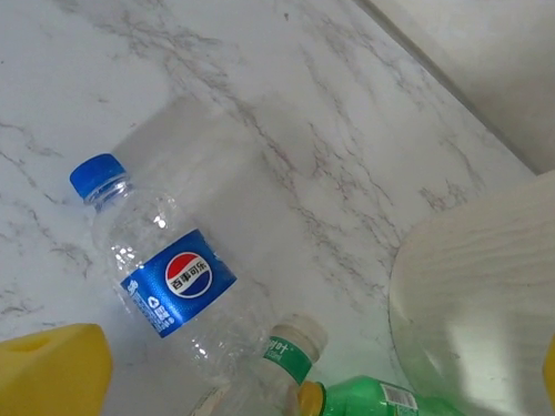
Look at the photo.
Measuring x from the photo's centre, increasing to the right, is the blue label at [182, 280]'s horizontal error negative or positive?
Negative.

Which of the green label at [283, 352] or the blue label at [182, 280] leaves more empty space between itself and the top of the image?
The green label.

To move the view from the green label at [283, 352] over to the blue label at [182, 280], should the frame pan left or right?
Left.

